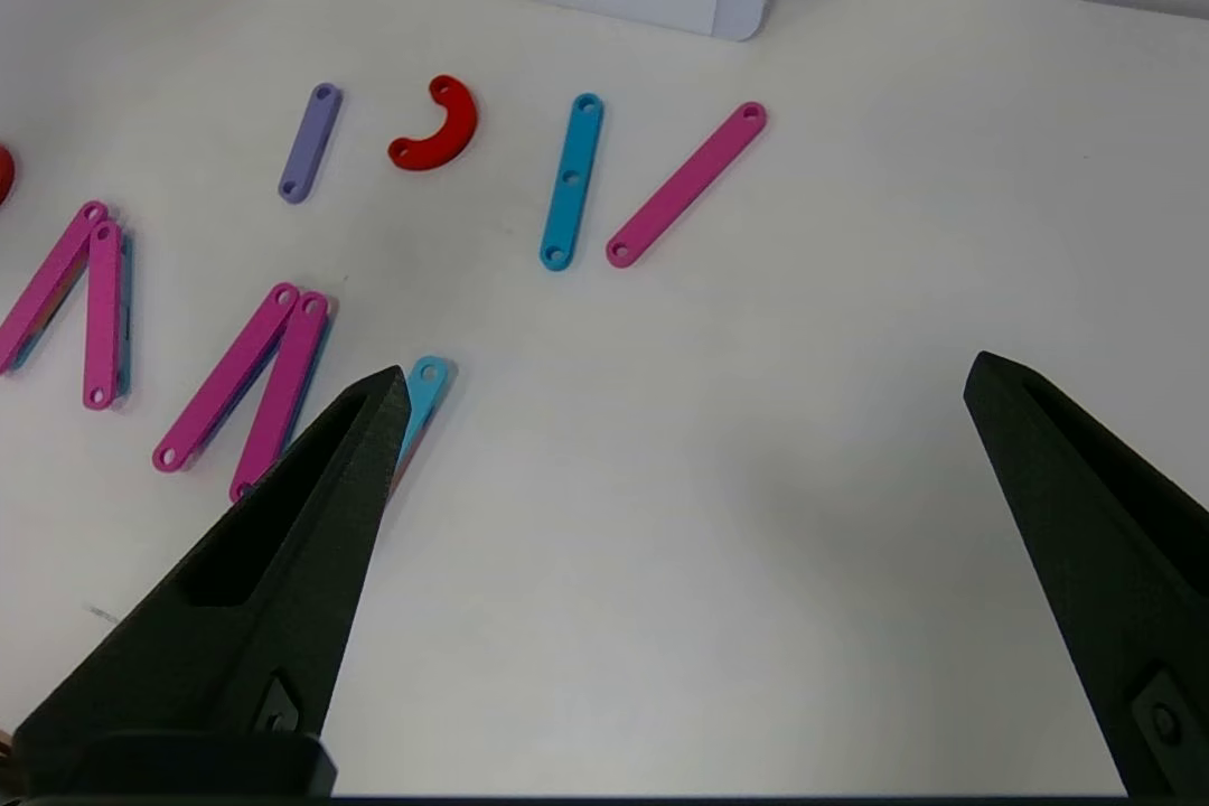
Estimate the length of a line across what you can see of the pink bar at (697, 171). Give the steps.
True span ≈ 12.9 cm
Opposite edges: (611, 262), (761, 106)
Span in pixels = √((761 − 611)² + (262 − 106)²) = 216 px
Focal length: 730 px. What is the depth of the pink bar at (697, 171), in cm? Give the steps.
Depth = focal length × true span / span in pixels = 730 × 12.9 / 216 = 43.6 cm
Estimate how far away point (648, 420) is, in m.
0.385
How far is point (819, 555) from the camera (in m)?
0.351
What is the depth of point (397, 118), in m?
0.470
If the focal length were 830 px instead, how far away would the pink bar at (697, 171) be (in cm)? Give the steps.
Depth = focal length × true span / span in pixels = 830 × 12.9 / 216 = 49.6 cm
